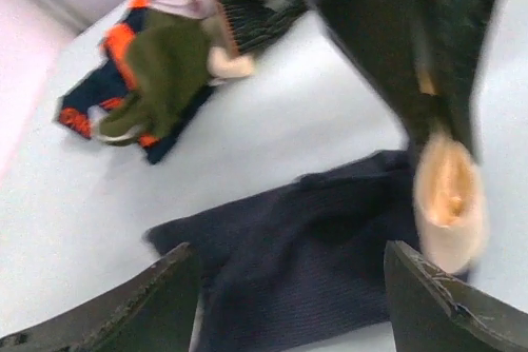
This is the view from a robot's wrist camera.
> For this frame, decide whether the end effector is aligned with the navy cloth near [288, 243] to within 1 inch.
nope
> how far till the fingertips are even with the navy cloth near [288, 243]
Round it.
0.05 meters
